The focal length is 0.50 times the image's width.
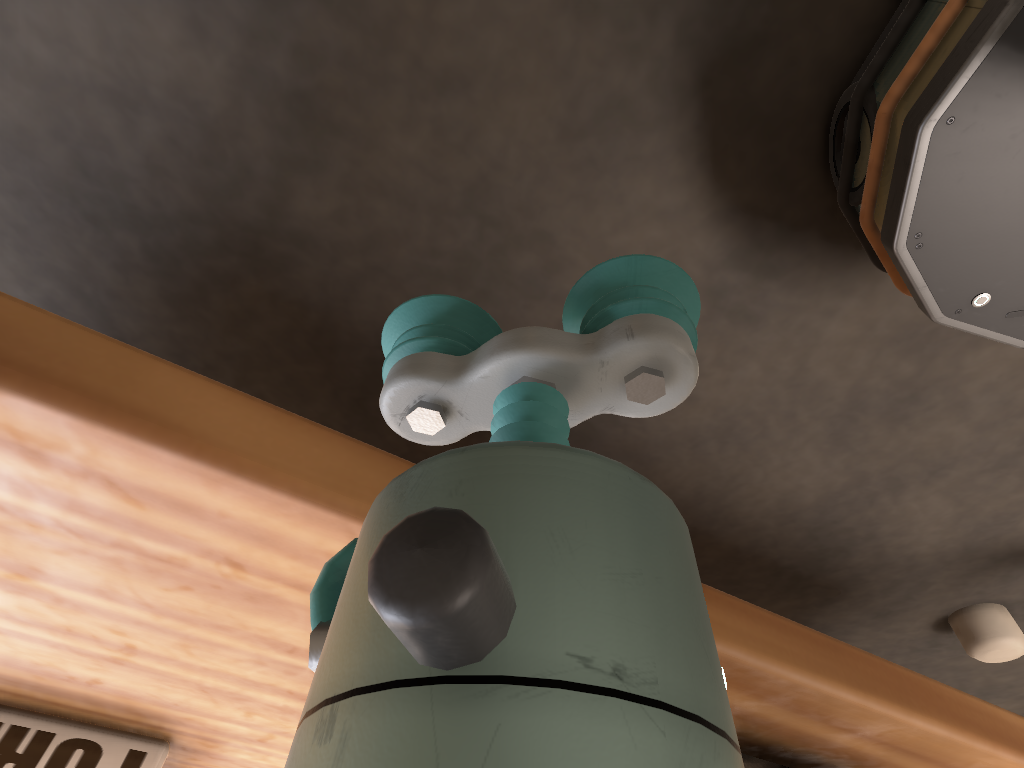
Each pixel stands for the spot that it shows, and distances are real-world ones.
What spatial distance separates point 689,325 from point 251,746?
637 millimetres

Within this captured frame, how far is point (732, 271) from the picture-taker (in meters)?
0.967

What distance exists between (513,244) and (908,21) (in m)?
0.604

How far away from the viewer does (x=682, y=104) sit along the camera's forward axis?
2.613 ft

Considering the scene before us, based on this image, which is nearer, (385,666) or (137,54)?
(385,666)

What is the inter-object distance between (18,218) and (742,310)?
1377mm

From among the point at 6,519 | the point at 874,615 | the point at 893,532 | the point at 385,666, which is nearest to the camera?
the point at 385,666

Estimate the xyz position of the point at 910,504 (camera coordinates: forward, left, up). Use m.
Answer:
(1.354, -1.025, -0.310)

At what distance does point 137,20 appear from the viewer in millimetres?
767

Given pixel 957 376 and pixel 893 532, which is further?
pixel 893 532

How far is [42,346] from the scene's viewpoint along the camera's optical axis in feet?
0.776

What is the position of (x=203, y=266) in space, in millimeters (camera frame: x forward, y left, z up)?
(1025, 600, 229)

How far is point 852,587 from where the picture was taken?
161.8 centimetres

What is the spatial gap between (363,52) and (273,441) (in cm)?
73.4

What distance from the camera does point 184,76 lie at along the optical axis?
811 mm

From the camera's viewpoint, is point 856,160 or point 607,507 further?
point 856,160

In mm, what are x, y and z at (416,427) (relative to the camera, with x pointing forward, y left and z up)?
(119, 22, -10)

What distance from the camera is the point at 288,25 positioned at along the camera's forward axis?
76.1 cm

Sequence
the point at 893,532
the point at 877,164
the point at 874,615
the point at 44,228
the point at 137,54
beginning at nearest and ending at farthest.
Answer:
the point at 877,164 → the point at 137,54 → the point at 44,228 → the point at 893,532 → the point at 874,615

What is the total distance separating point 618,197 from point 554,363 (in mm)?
862

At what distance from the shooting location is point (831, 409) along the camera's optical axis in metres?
1.165

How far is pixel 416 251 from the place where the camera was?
97.8 cm

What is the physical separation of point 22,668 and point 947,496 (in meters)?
1.745
